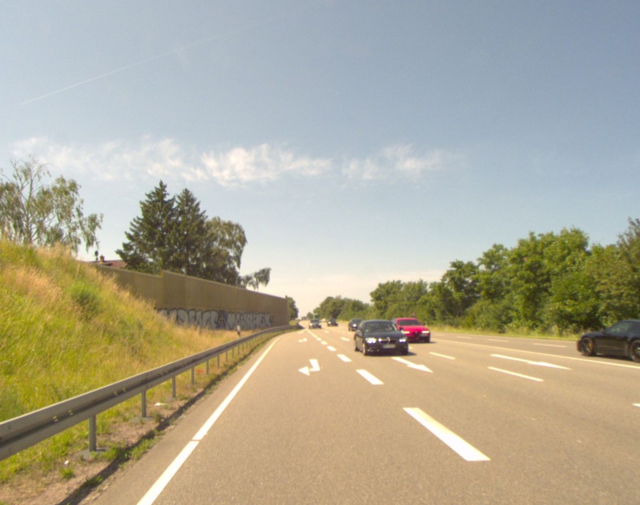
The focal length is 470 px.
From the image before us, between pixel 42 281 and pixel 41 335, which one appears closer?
pixel 41 335

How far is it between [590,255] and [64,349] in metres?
41.1

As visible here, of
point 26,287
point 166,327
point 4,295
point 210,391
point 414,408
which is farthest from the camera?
point 166,327

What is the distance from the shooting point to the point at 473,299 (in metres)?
63.5

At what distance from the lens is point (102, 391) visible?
10906 millimetres

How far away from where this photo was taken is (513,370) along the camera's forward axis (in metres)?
13.6

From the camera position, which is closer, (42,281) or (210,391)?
(210,391)

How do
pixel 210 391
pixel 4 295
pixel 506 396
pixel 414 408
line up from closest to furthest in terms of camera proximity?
pixel 414 408 < pixel 506 396 < pixel 210 391 < pixel 4 295

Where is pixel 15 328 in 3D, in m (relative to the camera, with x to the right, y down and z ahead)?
(-7.63, 1.88, 11.15)

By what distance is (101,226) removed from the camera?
4064cm

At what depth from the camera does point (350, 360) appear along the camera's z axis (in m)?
17.9

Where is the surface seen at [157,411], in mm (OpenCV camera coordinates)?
(-3140, 3018, 8499)

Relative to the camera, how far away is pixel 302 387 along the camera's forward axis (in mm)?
11184

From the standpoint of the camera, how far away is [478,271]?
2135 inches

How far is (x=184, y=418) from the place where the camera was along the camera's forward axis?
794 cm

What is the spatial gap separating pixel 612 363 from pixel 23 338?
675 inches

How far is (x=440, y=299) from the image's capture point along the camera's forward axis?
66.0 meters

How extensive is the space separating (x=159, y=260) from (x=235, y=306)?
12.6m

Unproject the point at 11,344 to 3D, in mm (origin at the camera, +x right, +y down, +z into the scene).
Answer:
(-7407, 2167, 10594)

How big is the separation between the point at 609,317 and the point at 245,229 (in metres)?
52.3

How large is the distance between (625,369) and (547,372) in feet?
8.28

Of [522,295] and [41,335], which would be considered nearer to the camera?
[41,335]

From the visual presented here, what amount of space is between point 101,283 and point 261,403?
684 inches
